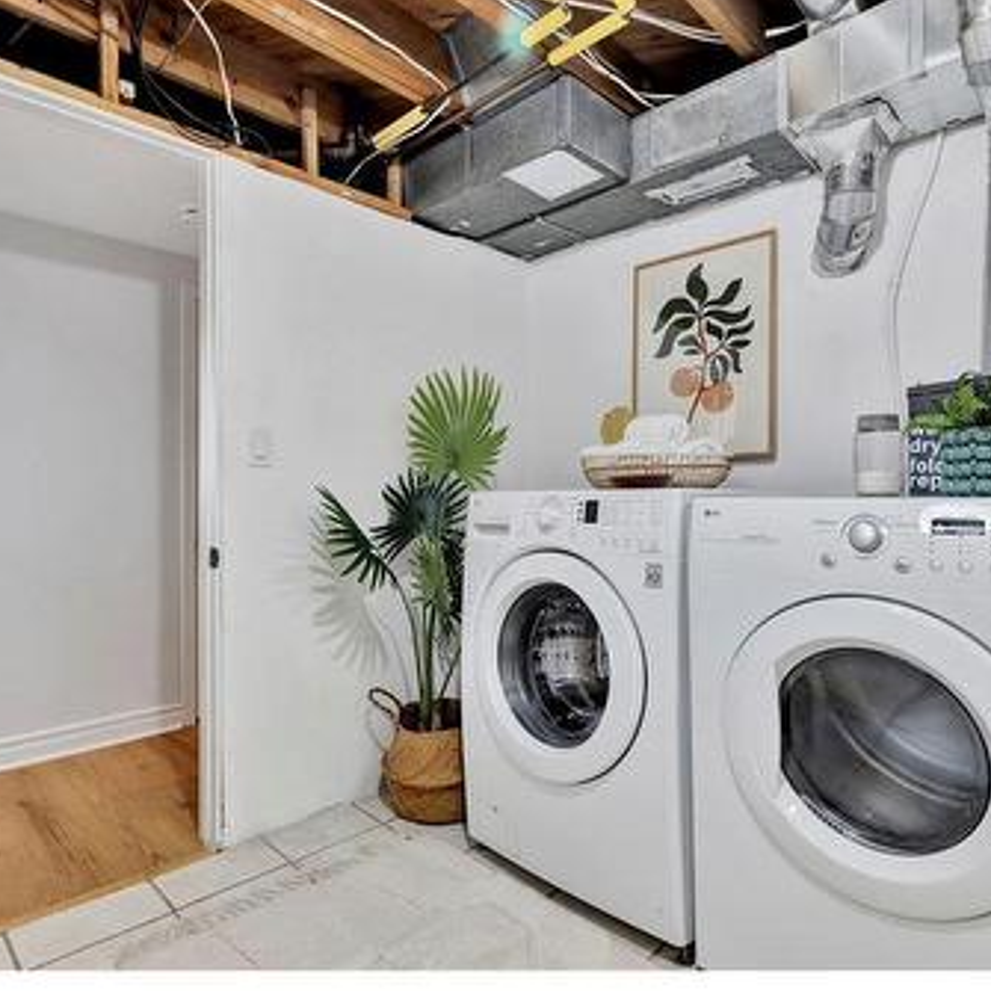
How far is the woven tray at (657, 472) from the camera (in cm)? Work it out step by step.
Edge pixels: (582, 472), (730, 472)
Actual size ≈ 37.9 cm
Size in pixels = 730 - 582 = 148 px
Focal length ≈ 690 px
Depth = focal length × actual size / size in pixels = 690 × 37.9 / 148 = 176.7 cm
